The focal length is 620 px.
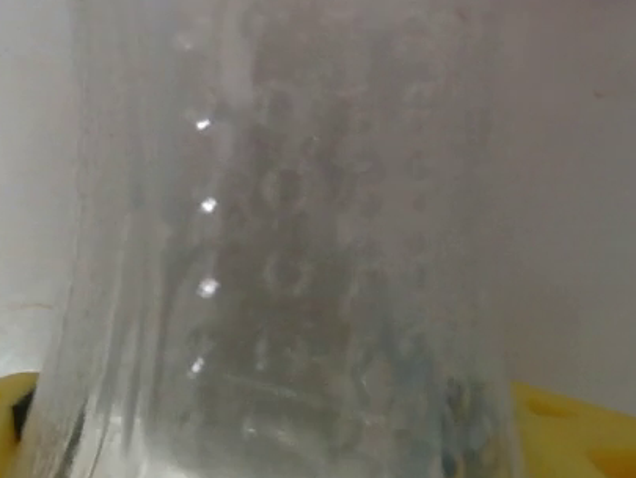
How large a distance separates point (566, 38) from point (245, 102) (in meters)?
0.052

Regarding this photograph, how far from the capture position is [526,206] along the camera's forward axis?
0.103 metres

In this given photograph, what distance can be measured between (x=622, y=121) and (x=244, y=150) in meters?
0.060

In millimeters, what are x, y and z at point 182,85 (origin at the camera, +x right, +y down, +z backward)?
(-23, -26, -100)

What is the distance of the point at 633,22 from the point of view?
0.099m

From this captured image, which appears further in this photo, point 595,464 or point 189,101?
point 189,101

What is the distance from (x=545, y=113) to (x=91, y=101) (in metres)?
0.078

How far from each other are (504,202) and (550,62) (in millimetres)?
23

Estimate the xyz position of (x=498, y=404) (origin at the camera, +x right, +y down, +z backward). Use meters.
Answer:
(0.023, 0.021, -0.086)

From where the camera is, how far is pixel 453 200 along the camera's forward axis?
0.103 m

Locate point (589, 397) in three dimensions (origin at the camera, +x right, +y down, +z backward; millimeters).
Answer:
(43, 25, -105)

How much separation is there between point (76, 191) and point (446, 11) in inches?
2.82

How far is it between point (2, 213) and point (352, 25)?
7.3 cm

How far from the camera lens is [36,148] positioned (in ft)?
0.358

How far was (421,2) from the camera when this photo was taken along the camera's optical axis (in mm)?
98

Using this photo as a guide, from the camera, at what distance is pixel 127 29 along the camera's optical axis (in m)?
0.103

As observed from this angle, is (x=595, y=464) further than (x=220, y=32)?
No

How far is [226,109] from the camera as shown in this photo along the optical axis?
98mm

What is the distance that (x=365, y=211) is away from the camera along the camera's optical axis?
0.099 meters

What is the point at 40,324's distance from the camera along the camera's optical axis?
113mm
